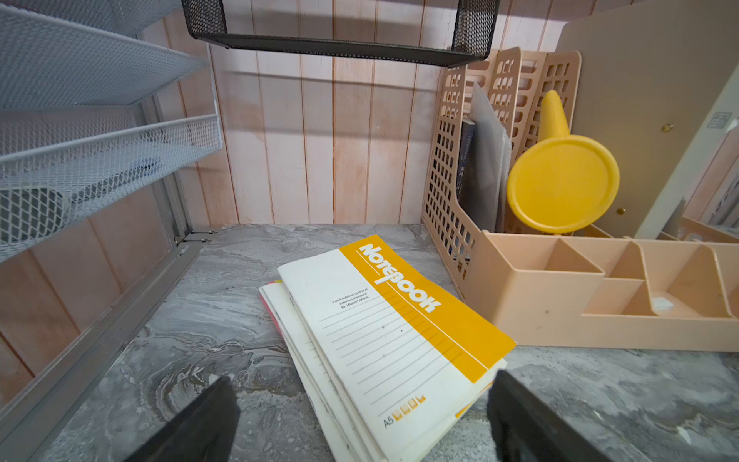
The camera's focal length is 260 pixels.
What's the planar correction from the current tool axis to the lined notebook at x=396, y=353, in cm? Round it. Move the gripper 3 centimetres right and 9 centimetres down.
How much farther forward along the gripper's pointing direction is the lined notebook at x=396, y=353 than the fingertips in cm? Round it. Approximately 8 centimetres.
